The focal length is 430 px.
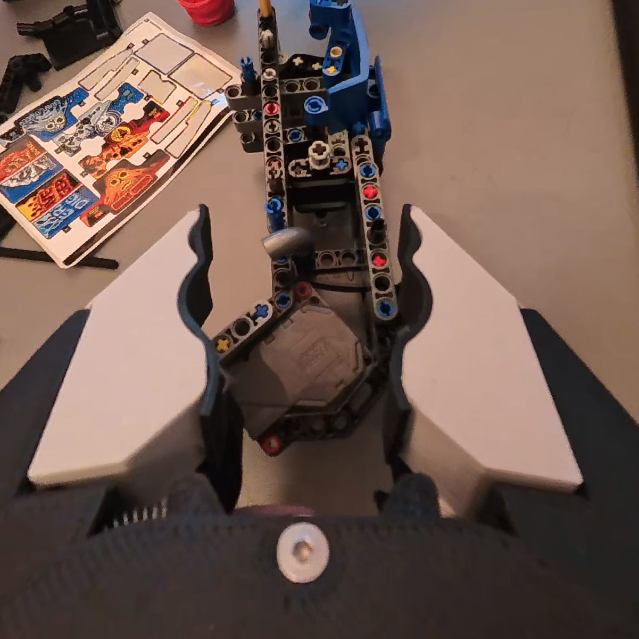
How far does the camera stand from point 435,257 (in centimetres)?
10.6

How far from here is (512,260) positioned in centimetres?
18.8

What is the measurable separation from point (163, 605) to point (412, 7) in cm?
28.6

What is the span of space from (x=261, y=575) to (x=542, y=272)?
0.17 metres

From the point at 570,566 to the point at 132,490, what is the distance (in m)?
0.06

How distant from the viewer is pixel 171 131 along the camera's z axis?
0.22m

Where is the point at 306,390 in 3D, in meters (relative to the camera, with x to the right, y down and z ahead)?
(-0.004, 0.020, 0.137)

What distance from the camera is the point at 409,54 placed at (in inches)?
8.65

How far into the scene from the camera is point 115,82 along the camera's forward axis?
235 millimetres

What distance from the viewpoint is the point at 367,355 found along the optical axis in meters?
0.14

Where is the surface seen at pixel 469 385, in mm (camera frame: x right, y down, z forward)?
(26, 10, 77)

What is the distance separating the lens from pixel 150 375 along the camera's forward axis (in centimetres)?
7.7

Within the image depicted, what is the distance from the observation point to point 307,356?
0.14 m

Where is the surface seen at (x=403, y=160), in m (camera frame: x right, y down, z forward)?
(0.042, -0.080, 0.204)

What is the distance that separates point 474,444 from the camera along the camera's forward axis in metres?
0.07
